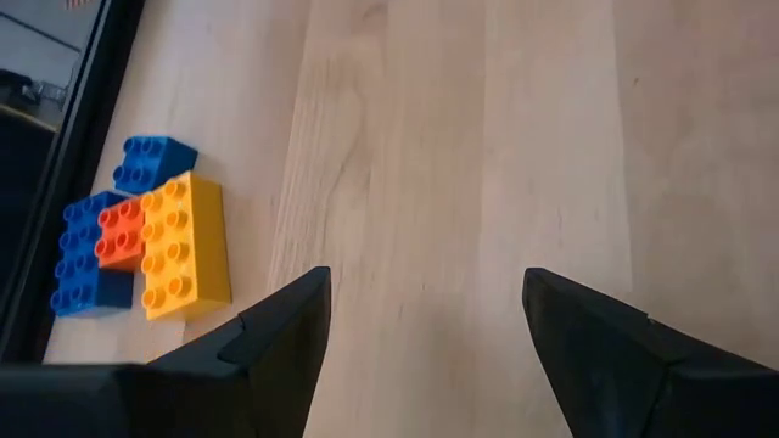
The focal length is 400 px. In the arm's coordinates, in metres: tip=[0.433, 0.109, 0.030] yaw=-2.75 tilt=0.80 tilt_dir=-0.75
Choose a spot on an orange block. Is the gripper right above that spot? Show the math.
Orange block: pixel (119, 219)
Where the gripper would land: (458, 307)
Gap right in the picture ≈ -0.168 m
Gap up in the picture ≈ 0.052 m
Picture right, in the arm's axes = (cos(yaw), sin(yaw)) = (cos(-2.75), sin(-2.75)) = (-0.924, -0.382)
Picture up, in the arm's axes = (-sin(yaw), cos(yaw)) = (0.382, -0.924)
Move = gap right × picture right + gap up × picture up = -0.168 × (-0.924, -0.382) + 0.052 × (0.382, -0.924) = (0.175, 0.016) m
New position = tip + move = (0.433, 0.109) + (0.175, 0.016) = (0.608, 0.125) m
Length of the move = √(0.175² + 0.016²) = 0.176 m
Lined up (within 0.02 m)? 0.176 ≥ 0.02, so no
